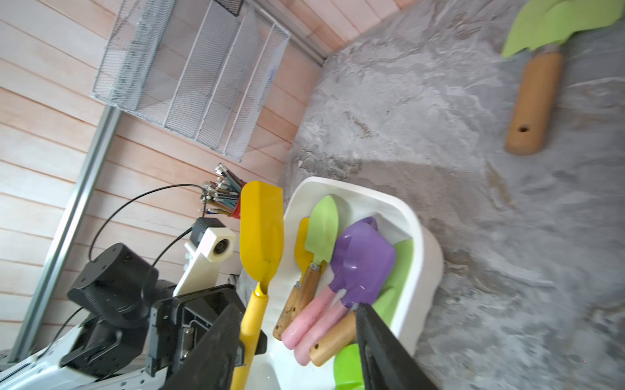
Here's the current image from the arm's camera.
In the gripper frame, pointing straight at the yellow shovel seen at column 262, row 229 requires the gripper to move down.
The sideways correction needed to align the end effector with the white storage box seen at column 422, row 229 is 98 mm to the right.
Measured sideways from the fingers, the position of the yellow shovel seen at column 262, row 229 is 34 mm to the left.
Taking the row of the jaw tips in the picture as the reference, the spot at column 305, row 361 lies below it.
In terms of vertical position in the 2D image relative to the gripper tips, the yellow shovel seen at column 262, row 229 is further up.
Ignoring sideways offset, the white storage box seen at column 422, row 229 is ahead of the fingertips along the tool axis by 84 mm.
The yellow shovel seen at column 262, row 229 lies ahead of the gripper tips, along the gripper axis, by 94 mm.
